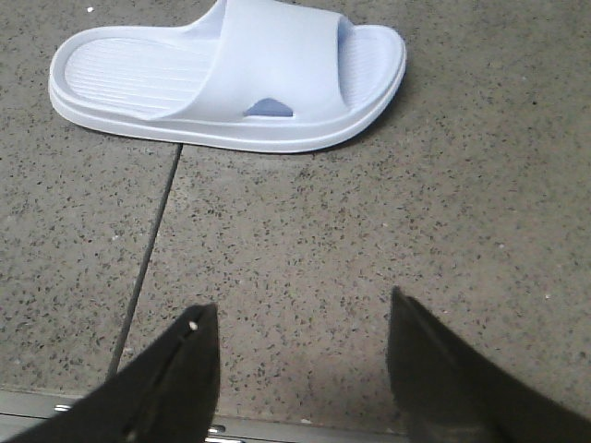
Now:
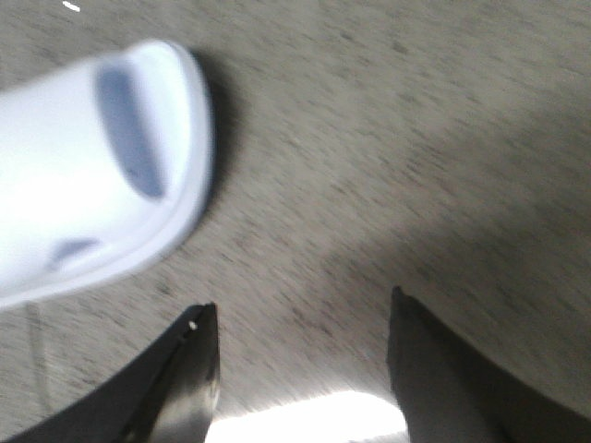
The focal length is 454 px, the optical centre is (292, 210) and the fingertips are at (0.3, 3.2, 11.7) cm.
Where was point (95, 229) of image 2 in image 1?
[298, 102]
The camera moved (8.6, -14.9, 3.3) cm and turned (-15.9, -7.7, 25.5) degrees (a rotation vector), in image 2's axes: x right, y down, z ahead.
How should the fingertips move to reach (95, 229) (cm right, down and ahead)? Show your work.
In image 1: (298, 102)
Lens distortion: small
With the camera's turn undone = (298, 102) rotated by (15.9, 7.7, -25.5) degrees = (279, -46)
Disparity in y = -46 - 229 = -275 px
Pixels from centre = -46 - 210 = -256 px
Depth = (focal length * move down - pixels from centre * move ahead) / disparity = (454 * (-14.9) - (-256) * 3.3) / (-275) = (-6764.6 - (-844.8)) / (-275) = -5919.8 / (-275) = 21.5 cm
Right of the camera = (x - centre x) * depth / focal length = (95 - 292) * 21.5 / 454 = -9.3 cm
Down from the camera = (y - centre y) * depth / focal length = (229 - 210) * 21.5 / 454 = 0.9 cm
Offset = (right, down, depth) - fingertips = (-9.3, 0.9, 21.5) - (0.3, 3.2, 11.7) = (-9.6, -2.3, 9.8) cm
Would closing now pinch that exact spot? no
